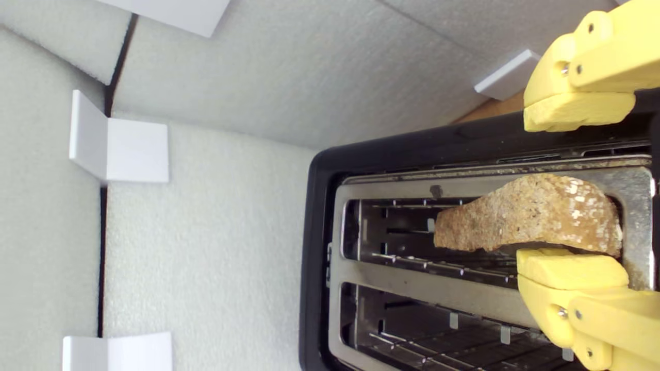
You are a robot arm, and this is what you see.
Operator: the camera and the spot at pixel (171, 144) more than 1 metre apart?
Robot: no
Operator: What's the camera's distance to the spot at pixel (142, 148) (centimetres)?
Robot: roughly 40.3 centimetres
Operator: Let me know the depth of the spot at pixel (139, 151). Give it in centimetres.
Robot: roughly 40.0 centimetres
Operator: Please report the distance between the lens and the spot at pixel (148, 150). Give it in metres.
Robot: roughly 0.406 metres
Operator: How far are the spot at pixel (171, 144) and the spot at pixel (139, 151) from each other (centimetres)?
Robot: roughly 3.9 centimetres
